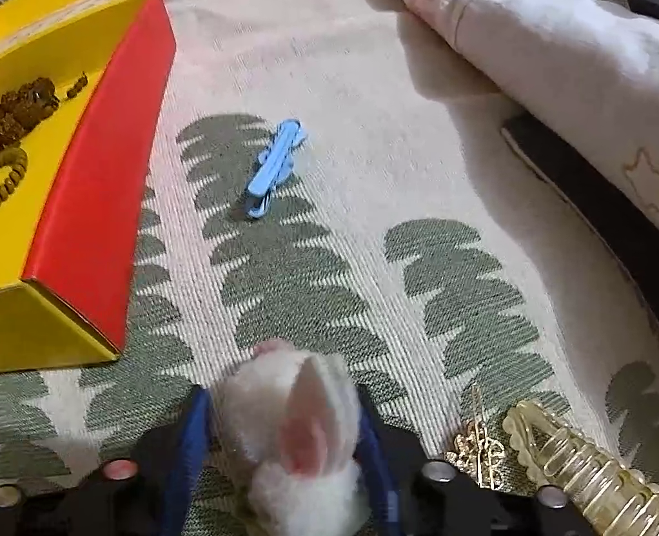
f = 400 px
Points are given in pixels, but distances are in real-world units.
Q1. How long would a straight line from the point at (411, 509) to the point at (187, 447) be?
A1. approximately 5.2 centimetres

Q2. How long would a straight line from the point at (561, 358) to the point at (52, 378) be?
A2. approximately 20.5 centimetres

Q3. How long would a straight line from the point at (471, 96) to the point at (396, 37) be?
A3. approximately 7.1 centimetres

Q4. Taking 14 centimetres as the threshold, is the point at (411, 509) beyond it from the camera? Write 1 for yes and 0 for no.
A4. 0

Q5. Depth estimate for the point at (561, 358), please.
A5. approximately 14.1 centimetres

